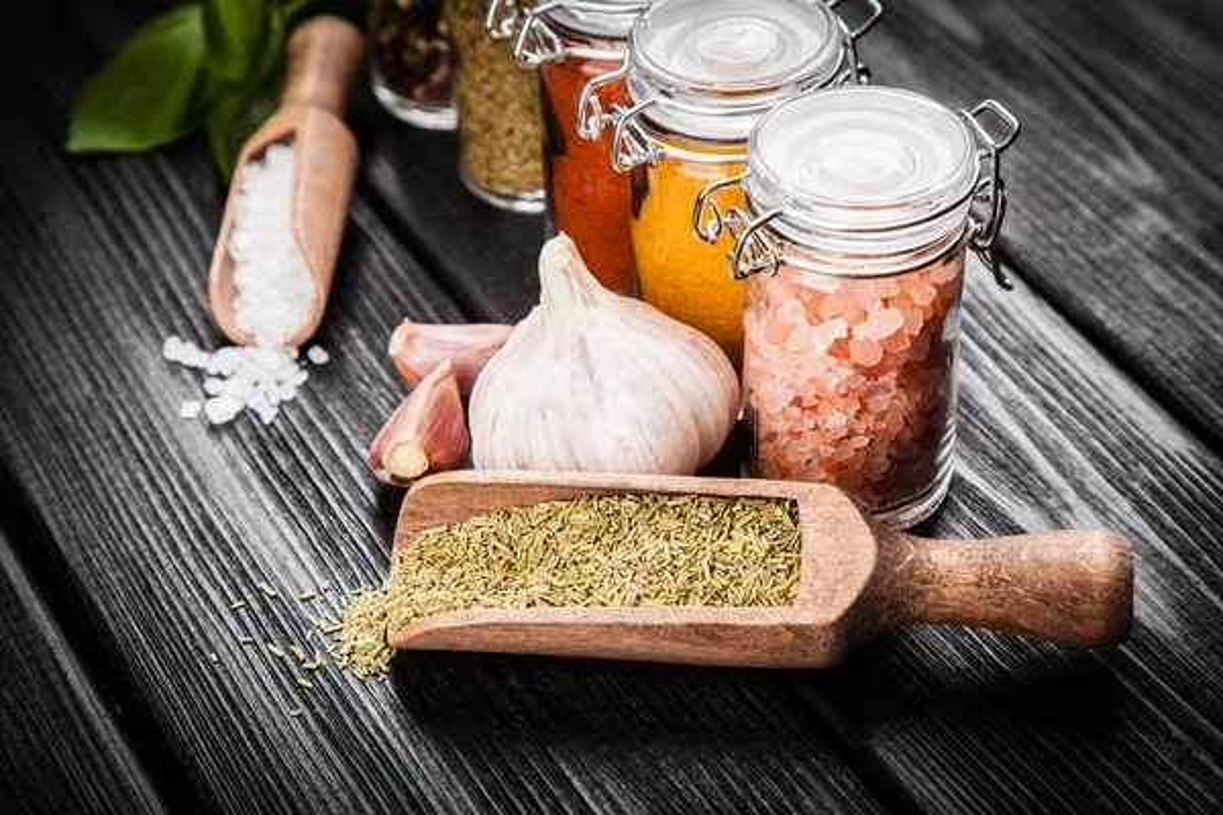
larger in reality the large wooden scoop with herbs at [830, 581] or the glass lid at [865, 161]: The large wooden scoop with herbs
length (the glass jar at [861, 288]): 8 centimetres
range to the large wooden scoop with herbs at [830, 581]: 48 centimetres
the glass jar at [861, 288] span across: 6 centimetres
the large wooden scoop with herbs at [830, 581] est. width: 4 centimetres
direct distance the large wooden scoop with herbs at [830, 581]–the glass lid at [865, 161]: 9 centimetres
